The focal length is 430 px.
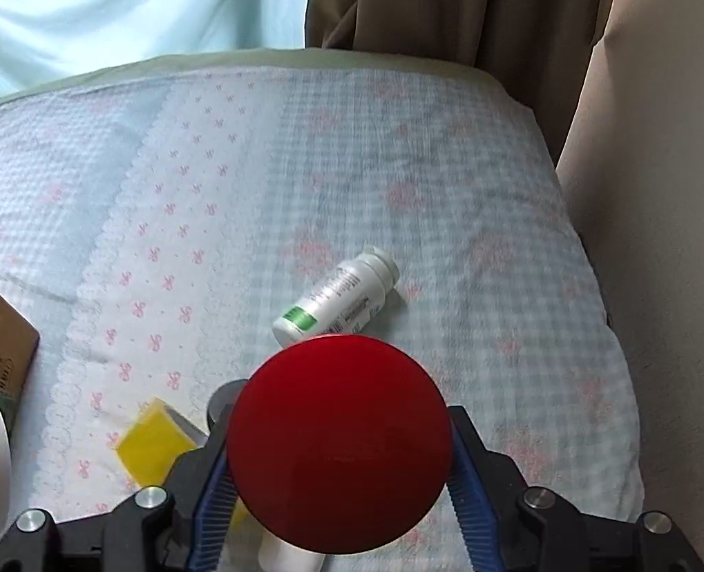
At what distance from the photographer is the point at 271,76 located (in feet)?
1.85

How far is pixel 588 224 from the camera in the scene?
2.105ft

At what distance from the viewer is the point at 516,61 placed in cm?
65.2

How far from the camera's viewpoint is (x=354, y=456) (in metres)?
0.09

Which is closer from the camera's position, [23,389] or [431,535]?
[431,535]

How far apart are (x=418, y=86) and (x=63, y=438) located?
0.60 m

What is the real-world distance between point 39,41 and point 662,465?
149.4cm

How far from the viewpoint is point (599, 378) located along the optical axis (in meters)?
0.33

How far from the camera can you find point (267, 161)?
1.519 feet

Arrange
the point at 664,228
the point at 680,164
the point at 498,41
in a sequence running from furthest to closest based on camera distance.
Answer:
the point at 498,41, the point at 664,228, the point at 680,164

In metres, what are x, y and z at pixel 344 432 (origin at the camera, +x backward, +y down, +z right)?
(-0.090, 0.032, -0.002)

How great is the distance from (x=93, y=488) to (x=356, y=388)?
303 mm

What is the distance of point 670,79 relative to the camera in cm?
39.5

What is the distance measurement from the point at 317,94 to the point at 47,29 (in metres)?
0.82

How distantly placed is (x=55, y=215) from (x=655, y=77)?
2.648 ft

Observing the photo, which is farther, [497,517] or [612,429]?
[612,429]

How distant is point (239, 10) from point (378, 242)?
0.72 metres

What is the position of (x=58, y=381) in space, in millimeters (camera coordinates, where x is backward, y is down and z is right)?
(-314, 84, -268)

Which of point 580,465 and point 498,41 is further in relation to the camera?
point 498,41

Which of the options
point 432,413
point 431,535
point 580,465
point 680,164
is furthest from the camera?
point 680,164

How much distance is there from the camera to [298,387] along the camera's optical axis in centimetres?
9.5

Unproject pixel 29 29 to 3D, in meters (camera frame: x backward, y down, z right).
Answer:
(-0.688, -0.669, -0.804)

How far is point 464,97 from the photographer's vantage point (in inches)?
21.74
